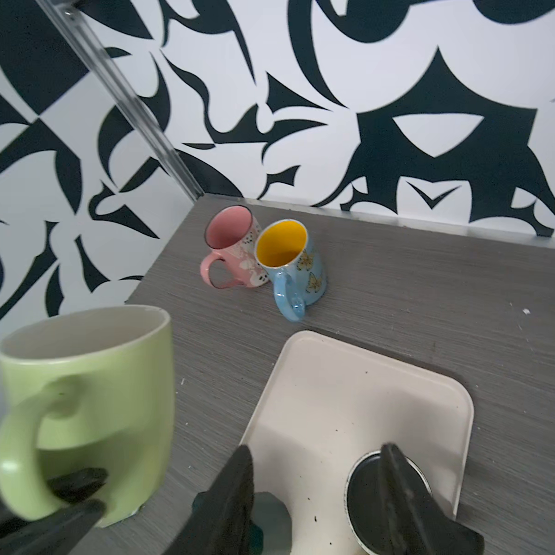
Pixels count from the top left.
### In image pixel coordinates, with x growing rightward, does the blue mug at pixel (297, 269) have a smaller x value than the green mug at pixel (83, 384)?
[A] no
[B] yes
A

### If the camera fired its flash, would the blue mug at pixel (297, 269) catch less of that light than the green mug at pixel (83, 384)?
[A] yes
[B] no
A

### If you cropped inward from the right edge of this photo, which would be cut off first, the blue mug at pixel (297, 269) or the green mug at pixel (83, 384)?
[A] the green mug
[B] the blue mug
B

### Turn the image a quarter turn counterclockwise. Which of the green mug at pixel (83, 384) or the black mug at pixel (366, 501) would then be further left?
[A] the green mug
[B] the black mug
A

